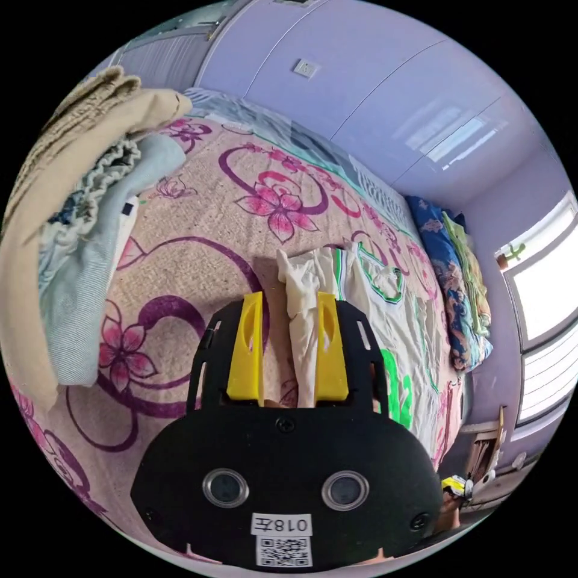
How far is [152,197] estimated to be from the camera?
0.606 ft

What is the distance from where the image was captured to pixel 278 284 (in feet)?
0.811

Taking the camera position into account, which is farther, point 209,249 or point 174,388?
point 209,249

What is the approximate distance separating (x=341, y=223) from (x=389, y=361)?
349mm

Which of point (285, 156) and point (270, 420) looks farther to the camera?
point (285, 156)

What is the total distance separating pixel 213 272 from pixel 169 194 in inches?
6.43

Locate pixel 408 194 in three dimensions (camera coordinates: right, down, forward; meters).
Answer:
(1.074, -0.912, 1.166)

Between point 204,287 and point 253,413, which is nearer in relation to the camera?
point 253,413

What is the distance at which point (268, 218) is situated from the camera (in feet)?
0.936

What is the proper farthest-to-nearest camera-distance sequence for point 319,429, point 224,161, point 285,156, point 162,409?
point 285,156, point 224,161, point 162,409, point 319,429

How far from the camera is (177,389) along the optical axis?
0.138 metres

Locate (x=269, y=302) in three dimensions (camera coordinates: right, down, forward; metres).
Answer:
(-0.030, 0.011, 0.230)

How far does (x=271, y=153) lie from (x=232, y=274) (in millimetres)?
439

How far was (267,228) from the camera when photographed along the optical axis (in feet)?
0.904

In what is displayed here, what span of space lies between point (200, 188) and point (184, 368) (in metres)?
0.281

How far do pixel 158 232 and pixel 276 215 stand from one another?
0.667 feet

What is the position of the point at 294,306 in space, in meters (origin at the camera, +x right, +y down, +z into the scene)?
(0.004, 0.015, 0.224)

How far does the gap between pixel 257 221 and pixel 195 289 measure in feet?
0.515

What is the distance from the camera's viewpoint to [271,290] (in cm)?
23.8

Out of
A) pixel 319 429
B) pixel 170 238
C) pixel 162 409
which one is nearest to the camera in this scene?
pixel 319 429

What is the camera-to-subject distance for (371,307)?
0.324 metres

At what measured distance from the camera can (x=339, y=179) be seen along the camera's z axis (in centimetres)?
55.7

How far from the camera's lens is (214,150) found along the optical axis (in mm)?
290
